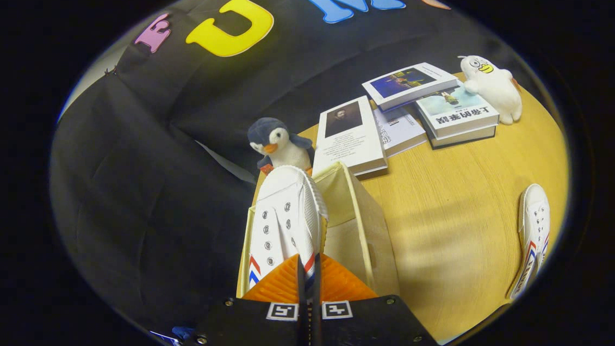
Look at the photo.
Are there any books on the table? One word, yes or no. Yes
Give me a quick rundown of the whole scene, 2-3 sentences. A gripper with orange fingers is at a white shoe over a box on a wooden table, with another white shoe off to the right. Several books and two plush toys sit toward the back of the table. Black fabric with big colourful letters hangs behind it all.
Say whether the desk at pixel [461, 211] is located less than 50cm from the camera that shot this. Yes
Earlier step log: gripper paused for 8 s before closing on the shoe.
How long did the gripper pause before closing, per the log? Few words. 8 s
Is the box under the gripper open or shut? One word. Open
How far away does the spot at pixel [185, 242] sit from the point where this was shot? About 62.1cm
